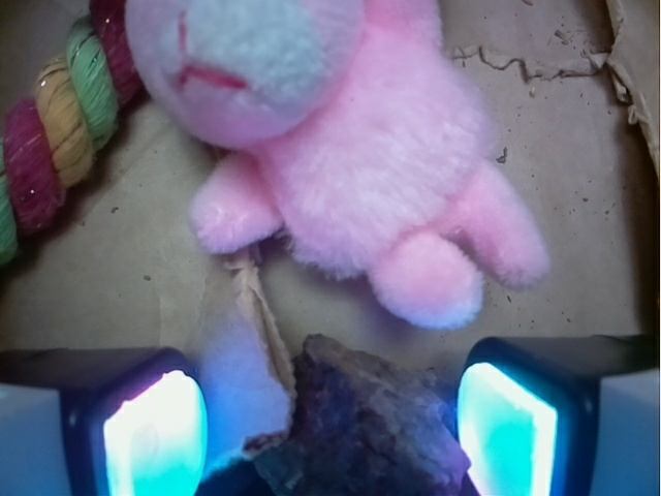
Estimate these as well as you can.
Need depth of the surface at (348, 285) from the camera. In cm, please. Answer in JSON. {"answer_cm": 6.6}
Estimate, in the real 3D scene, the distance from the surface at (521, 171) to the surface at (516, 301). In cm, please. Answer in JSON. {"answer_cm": 2.6}
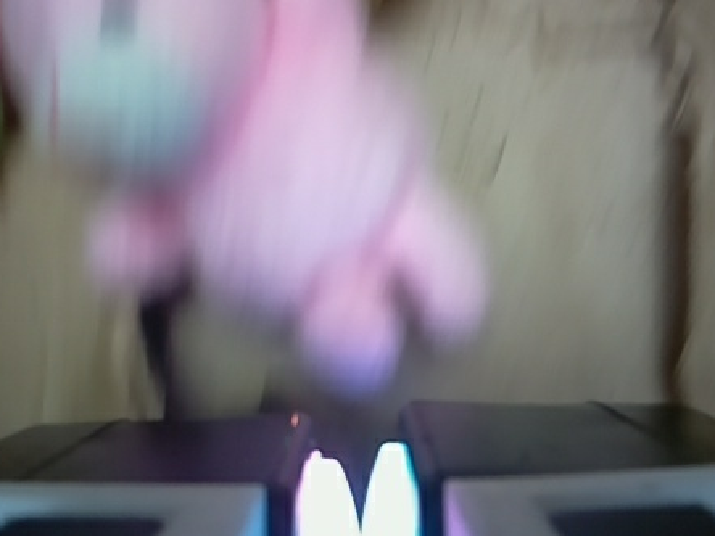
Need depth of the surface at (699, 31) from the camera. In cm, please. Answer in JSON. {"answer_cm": 10.7}
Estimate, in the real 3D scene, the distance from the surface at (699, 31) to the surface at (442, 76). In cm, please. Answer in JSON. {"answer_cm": 5.7}
